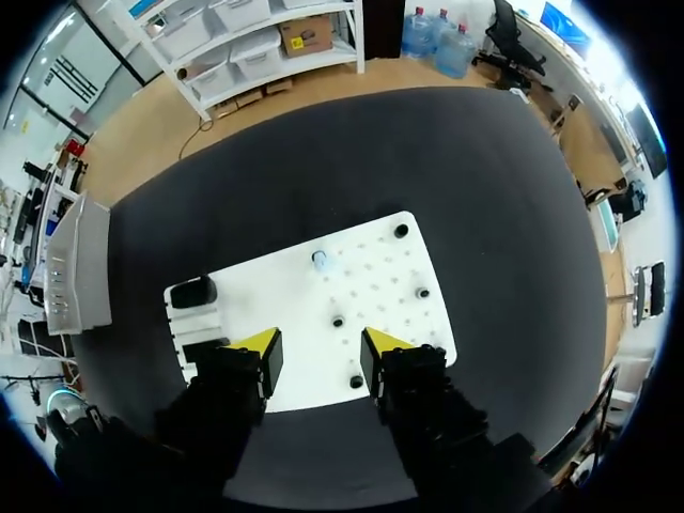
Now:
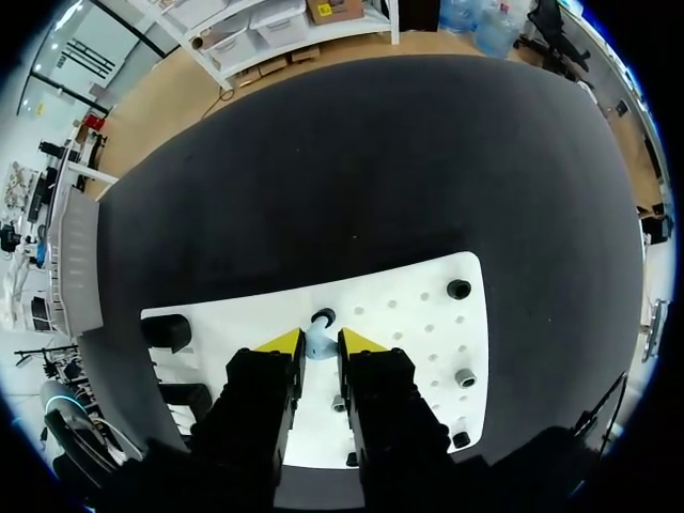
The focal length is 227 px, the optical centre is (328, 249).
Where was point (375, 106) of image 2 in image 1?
[341, 132]
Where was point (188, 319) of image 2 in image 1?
[214, 281]
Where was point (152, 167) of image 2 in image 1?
[172, 178]
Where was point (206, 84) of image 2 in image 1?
[187, 114]
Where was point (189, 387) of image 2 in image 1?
[212, 340]
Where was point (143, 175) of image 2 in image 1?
[163, 185]
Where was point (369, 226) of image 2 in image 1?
[341, 203]
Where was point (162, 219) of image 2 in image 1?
[187, 215]
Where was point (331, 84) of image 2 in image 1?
[312, 119]
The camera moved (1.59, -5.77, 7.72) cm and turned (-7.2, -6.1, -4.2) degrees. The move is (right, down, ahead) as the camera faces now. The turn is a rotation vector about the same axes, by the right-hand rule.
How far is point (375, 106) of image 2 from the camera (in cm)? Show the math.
Same point in image 1: (341, 132)
Lens distortion: too large to triangulate
Depth ≈ 14.2 cm
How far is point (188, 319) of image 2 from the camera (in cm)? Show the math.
Same point in image 1: (214, 281)
Lens distortion: too large to triangulate
Depth ≈ 15.3 cm
